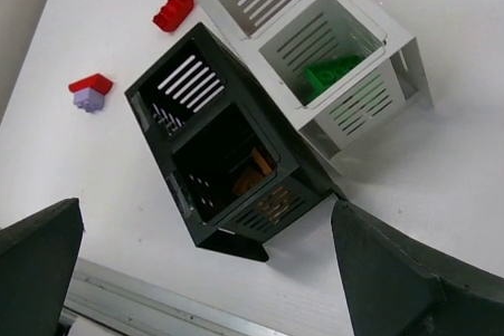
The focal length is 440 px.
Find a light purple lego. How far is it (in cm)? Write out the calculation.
Location: (86, 99)
Opposite edges: (74, 100), (104, 100)
Size in the image = 104 - 74 = 30 px
Actual size ≈ 4.3 cm
Distance from the camera = focal length × actual size / size in the image = 440 × 4.3 / 30 = 63.1 cm
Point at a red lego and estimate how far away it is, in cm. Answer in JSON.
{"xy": [179, 7], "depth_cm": 60.8}
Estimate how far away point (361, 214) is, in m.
0.12
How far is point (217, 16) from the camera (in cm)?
40.9
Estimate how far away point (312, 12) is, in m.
0.37
